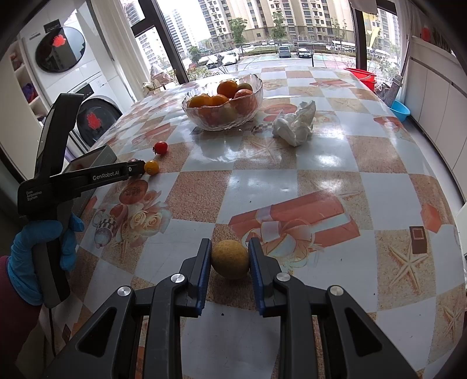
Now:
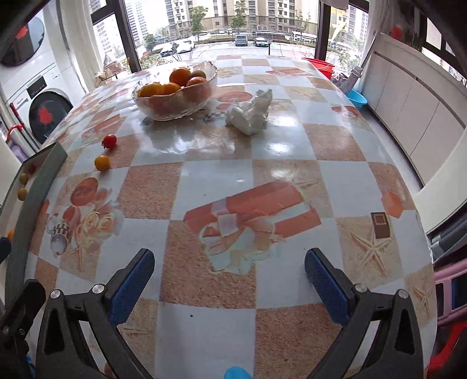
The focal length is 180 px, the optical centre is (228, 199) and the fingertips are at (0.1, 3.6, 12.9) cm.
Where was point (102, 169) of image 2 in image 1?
[152, 173]
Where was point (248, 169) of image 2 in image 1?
[293, 179]
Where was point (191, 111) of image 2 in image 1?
[240, 123]
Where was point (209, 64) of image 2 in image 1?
[254, 76]
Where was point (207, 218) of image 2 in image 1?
[251, 223]
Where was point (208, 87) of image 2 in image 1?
[255, 99]
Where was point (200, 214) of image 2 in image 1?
[245, 220]
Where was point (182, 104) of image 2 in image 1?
[230, 115]
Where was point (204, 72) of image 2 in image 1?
[250, 84]
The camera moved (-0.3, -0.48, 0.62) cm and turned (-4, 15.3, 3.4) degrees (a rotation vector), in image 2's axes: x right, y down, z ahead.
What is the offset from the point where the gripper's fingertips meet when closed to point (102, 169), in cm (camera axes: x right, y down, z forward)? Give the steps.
In image 1: (152, 173)
Lens distortion: too large to triangulate
Estimated depth ≈ 17.4 cm
Right of the camera ≈ -15.0 cm
Down from the camera ≈ -3.5 cm
From the fingertips = (right, down, depth) - fingertips = (-15.0, -3.5, 17.4) - (0.1, 3.6, 12.9) = (-15.1, -7.1, 4.5) cm
Between the fingers? no
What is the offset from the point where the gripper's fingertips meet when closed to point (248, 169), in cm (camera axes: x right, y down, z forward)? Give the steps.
In image 1: (293, 179)
Lens distortion: small
With the camera's turn undone = (293, 179) rotated by (4, -15.3, -3.4) degrees = (241, 165)
Parallax in x = 241 - 248 = -7 px, too small to triangulate
Estimated depth ≈ 15.9 cm
Right of the camera = (x - centre x) * depth / focal length = (248 - 228) * 15.9 / 180 = 1.8 cm
Down from the camera = (y - centre y) * depth / focal length = (169 - 199) * 15.9 / 180 = -2.6 cm
From the fingertips = (right, down, depth) - fingertips = (1.8, -2.6, 15.9) - (0.1, 3.6, 12.9) = (1.7, -6.2, 3.0) cm
Between the fingers? no
